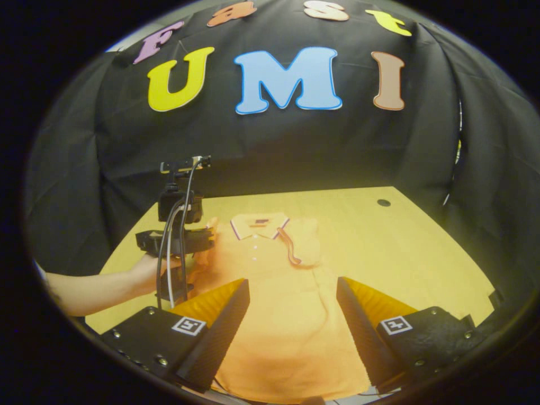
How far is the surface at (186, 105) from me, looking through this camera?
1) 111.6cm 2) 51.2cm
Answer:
2)
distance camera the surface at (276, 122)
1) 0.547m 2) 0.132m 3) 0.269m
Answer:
1)
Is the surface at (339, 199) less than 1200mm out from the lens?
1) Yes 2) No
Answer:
1)
